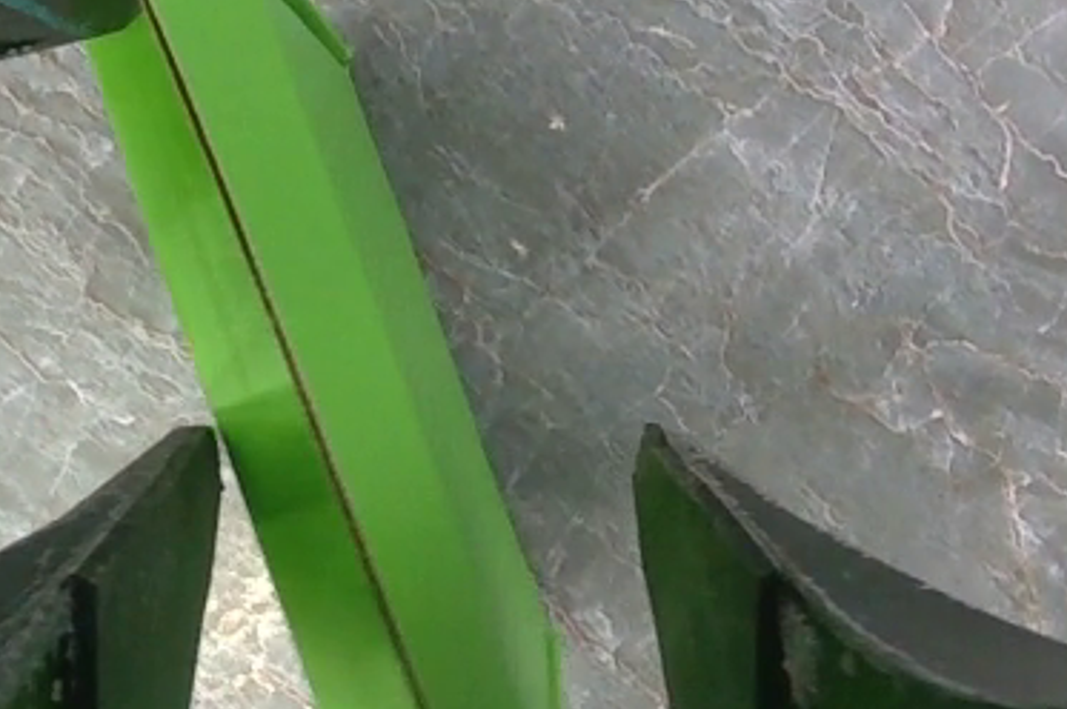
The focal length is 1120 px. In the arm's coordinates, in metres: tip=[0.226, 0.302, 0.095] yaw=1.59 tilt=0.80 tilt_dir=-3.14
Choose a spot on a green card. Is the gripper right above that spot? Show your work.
Green card: at (404, 587)
Going straight down, the gripper lands at: (424, 452)
Error right in the picture ≈ -0.003 m
Error up in the picture ≈ -0.013 m
Picture right, in the arm's axes = (cos(yaw), sin(yaw)) = (cos(1.59), sin(1.59)) = (-0.019, 1.000)
Picture up, in the arm's axes = (-sin(yaw), cos(yaw)) = (-1.000, -0.019)
Move = error right × picture right + error up × picture up = -0.003 × (-0.019, 1.000) + (-0.013) × (-1.000, -0.019) = (0.013, -0.003) m
New position = tip + move = (0.226, 0.302) + (0.013, -0.003) = (0.239, 0.299) m
Length of the move = √(0.013² + (-0.003)²) = 0.013 m
Lined up (within 0.02 m)? 0.013 < 0.02, so yes
